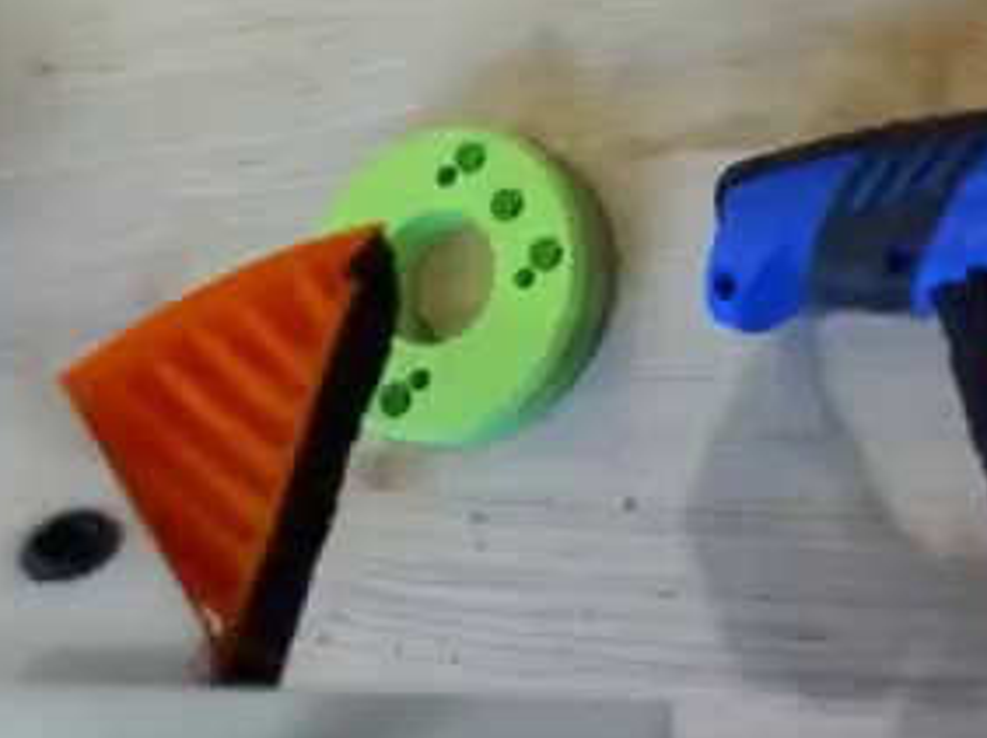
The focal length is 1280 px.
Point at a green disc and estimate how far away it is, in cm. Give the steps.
Position in the image: (456, 180)
Edge pixels: (448, 131), (509, 429)
Apparent size = sqrt((509 - 448)**2 + (429 - 131)**2) = 304 px
Actual size ~ 8.5 cm
Distance from the camera = focal length * actual size / apparent size = 1280 * 8.5 / 304 = 35.8 cm
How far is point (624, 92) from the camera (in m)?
0.36
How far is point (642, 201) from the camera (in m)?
0.35
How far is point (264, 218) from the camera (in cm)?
40.0
